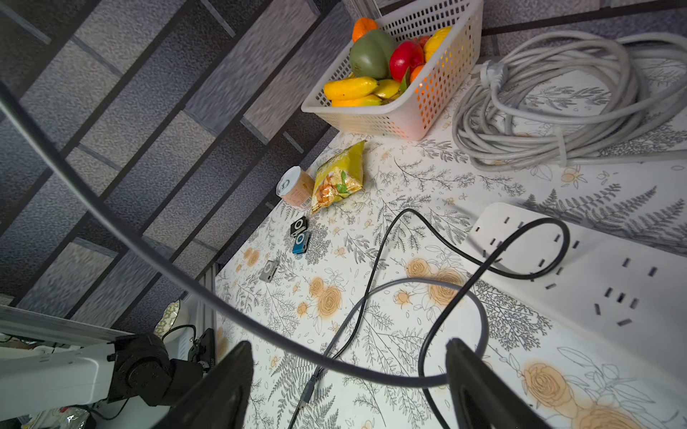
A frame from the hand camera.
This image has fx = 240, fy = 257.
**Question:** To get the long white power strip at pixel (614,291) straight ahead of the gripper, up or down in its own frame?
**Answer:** You'd move down.

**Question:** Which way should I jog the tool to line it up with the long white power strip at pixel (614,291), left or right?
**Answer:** I'd say right.

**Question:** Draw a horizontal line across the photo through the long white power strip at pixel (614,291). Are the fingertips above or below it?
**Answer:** In the photo, the fingertips are below the long white power strip at pixel (614,291).

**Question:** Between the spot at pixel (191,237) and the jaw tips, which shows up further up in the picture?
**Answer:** The spot at pixel (191,237) is further up in the picture.

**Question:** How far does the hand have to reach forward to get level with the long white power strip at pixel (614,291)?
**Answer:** 7.1 cm or so.

